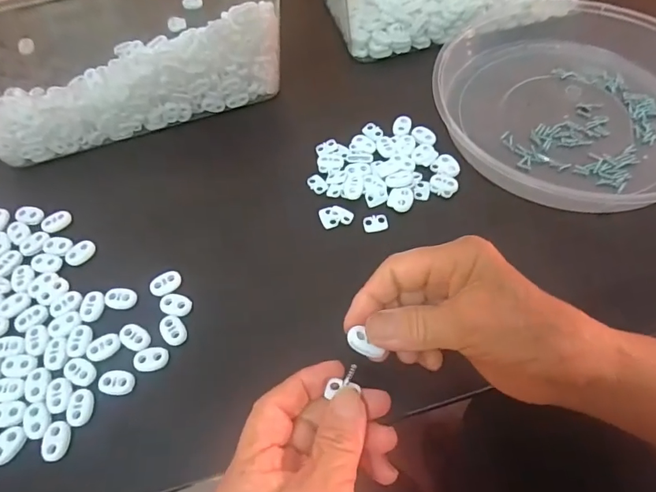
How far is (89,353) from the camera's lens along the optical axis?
30.0 cm

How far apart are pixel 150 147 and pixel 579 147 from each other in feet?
1.234

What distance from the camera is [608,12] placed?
420 millimetres

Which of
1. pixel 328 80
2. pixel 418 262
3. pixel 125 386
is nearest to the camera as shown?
pixel 418 262

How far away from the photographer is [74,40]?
0.518m

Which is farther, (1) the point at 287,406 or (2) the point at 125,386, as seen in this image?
(2) the point at 125,386

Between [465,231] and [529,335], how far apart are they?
0.522ft

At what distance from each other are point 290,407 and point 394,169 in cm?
21.8

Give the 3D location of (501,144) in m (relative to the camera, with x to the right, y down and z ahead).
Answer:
(0.148, -0.087, 0.382)

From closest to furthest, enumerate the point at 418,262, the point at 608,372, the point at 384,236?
the point at 608,372 → the point at 418,262 → the point at 384,236

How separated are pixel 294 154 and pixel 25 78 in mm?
276

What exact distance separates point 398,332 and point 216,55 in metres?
0.271

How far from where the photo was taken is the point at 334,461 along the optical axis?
202 millimetres

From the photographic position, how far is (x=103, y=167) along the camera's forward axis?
401 mm

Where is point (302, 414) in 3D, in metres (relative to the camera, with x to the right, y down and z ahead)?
(-0.013, 0.088, 0.233)

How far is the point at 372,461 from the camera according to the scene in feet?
0.780

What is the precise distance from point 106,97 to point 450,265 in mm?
306

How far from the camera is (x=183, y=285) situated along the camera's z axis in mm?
326

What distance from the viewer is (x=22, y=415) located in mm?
280

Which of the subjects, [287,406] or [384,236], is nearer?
[287,406]

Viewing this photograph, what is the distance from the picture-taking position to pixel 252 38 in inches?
14.26

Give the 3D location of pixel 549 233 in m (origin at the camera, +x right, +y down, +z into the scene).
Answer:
(0.173, -0.010, 0.348)

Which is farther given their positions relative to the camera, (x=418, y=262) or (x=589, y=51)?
(x=589, y=51)
